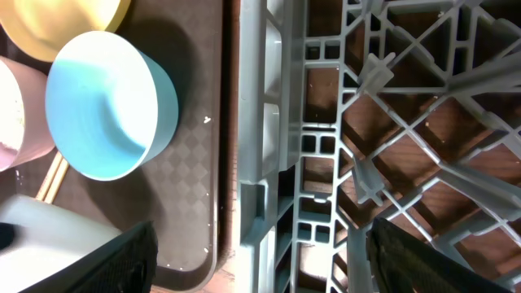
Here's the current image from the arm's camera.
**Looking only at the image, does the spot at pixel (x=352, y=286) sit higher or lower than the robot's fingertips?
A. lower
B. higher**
A. lower

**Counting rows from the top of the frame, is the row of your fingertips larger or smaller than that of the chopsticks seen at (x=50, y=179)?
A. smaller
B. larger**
B. larger

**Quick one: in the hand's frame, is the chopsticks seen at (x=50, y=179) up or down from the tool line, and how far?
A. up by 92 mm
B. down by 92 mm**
B. down by 92 mm

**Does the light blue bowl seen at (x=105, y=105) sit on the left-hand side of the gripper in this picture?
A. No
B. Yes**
B. Yes

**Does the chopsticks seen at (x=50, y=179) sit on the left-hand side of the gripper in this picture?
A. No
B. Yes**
B. Yes

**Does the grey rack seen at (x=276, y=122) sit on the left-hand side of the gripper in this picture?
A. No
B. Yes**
A. No

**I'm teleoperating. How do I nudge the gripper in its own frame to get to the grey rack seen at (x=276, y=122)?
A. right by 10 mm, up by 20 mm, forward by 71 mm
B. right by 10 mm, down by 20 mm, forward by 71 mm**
A. right by 10 mm, up by 20 mm, forward by 71 mm

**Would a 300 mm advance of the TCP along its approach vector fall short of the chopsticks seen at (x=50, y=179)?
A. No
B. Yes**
A. No

